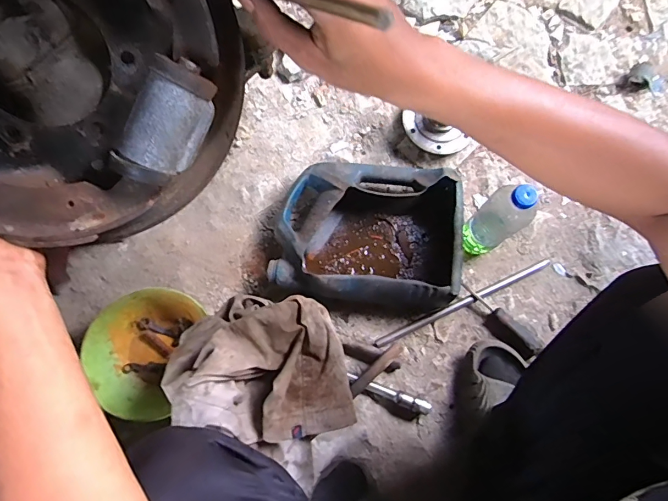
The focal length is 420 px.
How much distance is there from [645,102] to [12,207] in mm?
1008

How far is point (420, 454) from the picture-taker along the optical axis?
0.660 meters

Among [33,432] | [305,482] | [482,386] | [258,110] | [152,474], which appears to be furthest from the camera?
[258,110]

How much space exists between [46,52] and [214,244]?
18.87 inches

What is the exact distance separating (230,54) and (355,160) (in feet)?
1.611

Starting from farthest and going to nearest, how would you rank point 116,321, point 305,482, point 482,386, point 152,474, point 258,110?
point 258,110 > point 116,321 > point 482,386 > point 305,482 > point 152,474

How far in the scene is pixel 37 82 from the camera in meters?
0.308

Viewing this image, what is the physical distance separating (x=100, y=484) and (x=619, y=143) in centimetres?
41.3

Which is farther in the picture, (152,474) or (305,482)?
(305,482)

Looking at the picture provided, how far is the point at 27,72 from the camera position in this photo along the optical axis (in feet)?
0.997

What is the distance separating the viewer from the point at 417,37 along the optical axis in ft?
0.972

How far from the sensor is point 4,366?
25.9 centimetres

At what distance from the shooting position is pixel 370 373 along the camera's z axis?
0.665 m

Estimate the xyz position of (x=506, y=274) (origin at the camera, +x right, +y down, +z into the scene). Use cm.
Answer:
(30.0, 4.1, 72.6)

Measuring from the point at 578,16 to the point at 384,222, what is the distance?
613 mm

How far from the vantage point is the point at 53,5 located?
291 millimetres

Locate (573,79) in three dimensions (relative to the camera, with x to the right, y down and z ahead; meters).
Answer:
(0.483, -0.345, 0.831)

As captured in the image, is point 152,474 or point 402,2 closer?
point 152,474

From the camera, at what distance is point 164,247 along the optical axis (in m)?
0.756

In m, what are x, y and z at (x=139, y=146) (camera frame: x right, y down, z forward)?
(-0.134, -0.072, 0.292)

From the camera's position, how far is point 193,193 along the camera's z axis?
14.33 inches

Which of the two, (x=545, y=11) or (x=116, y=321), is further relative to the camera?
(x=545, y=11)

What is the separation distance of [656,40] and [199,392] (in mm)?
1068
